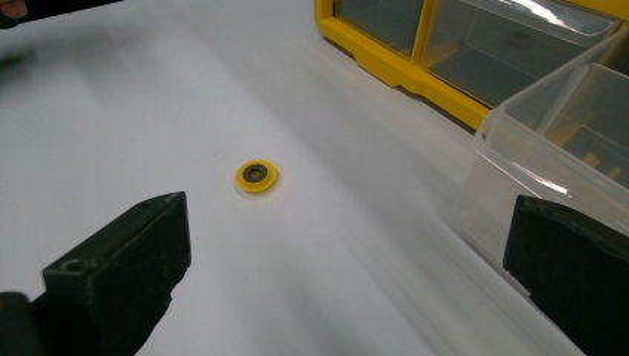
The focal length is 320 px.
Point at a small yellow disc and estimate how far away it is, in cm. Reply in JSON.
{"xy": [255, 174], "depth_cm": 23.8}
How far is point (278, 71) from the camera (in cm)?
32.7
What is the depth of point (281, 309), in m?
0.179
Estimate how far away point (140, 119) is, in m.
0.287
